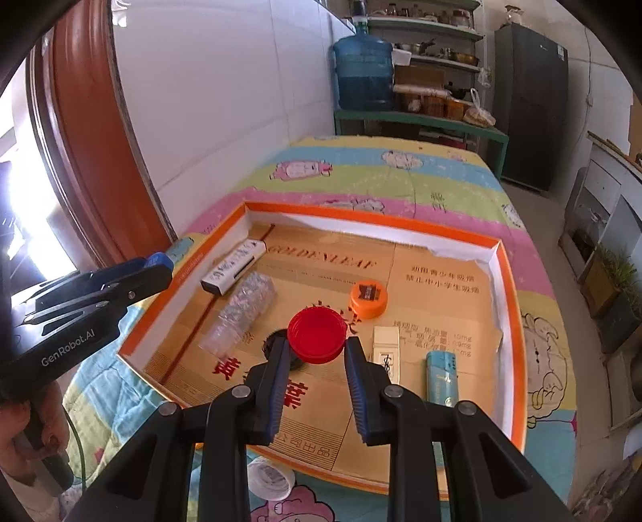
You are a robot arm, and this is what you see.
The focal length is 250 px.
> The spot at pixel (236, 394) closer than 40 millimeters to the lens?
no
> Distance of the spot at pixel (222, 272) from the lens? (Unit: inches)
Roughly 8.6 inches.
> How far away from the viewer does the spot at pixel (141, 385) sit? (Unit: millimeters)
The spot at pixel (141, 385) sits about 162 millimeters away.
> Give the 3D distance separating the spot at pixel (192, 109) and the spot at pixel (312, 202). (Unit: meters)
I get 0.251 meters.
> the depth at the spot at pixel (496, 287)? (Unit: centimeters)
About 19.0 centimeters from the camera.
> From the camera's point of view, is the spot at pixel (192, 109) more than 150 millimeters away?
yes
